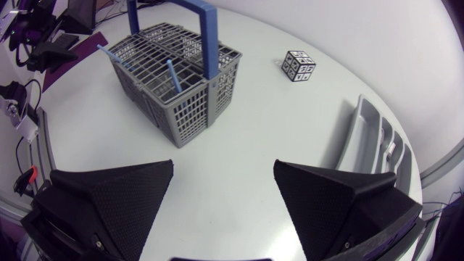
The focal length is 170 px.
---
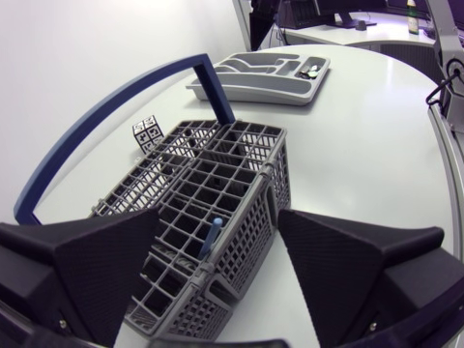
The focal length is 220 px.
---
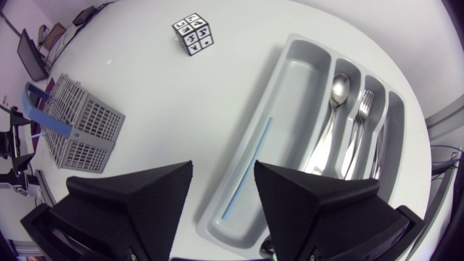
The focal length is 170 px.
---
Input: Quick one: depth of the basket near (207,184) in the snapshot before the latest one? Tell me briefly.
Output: 19.3 cm or so.
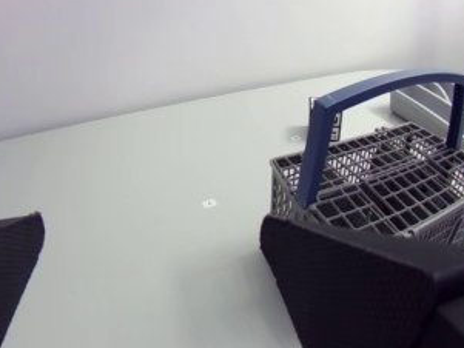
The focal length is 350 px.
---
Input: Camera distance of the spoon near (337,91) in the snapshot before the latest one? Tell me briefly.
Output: Estimated at 23.5 cm.
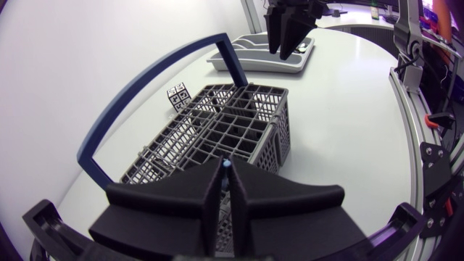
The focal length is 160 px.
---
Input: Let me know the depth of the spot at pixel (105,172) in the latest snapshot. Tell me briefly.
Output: Close to 39.4 cm.
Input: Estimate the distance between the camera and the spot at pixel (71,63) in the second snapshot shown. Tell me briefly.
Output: Maybe 47.3 cm.
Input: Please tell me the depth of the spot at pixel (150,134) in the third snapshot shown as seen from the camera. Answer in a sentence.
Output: I'd estimate 28.4 cm.
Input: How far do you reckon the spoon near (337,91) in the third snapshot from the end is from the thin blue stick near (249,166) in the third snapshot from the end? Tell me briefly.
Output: 19.9 cm
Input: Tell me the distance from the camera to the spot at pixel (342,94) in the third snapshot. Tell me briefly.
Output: 23.5 cm, roughly.
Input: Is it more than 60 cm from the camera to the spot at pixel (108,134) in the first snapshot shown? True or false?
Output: False
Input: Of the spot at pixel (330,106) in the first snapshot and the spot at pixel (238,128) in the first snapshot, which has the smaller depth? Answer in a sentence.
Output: Pretty sure it's the spot at pixel (238,128) in the first snapshot.
